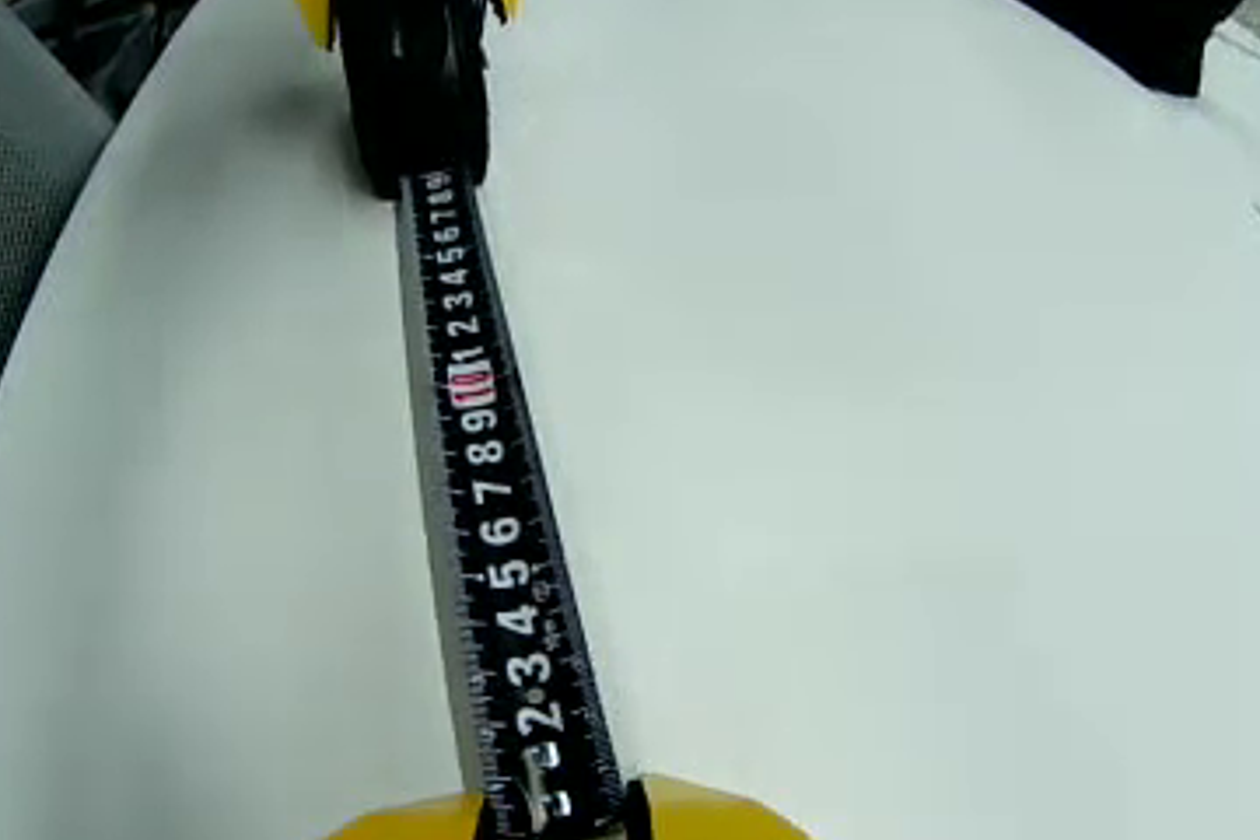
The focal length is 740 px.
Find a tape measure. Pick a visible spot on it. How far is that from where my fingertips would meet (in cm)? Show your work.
Where the fingertips would meet: pixel (562, 785), depth ~ 12.5 cm
Tape measure: pixel (523, 666), depth ~ 13.4 cm
Forward = object depth - fingertip depth = 13.4 - 12.5 = 0.9 cm
Right of the fingertips ~ -0.7 cm
Down from the fingertips ~ -2.1 cm
Total distance = sqrt(forward**2 + right**2 + down**2) = sqrt(0.9**2 + (-0.7)**2 + (-2.1)**2) = 2.4 cm
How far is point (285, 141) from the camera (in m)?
0.27
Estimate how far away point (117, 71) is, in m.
1.14
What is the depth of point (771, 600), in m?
0.15
